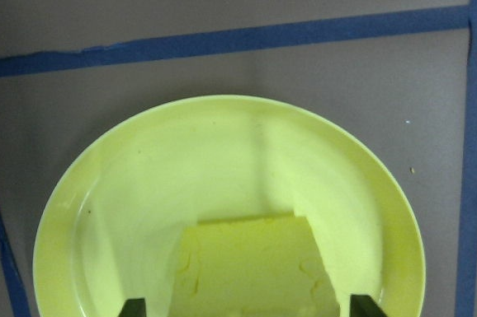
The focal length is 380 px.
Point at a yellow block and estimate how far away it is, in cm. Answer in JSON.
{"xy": [245, 254], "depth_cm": 16.7}
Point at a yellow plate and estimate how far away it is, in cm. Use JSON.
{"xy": [108, 221], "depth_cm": 19.3}
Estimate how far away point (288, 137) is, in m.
0.18
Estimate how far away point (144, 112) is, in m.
0.17
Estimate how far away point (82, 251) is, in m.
0.20
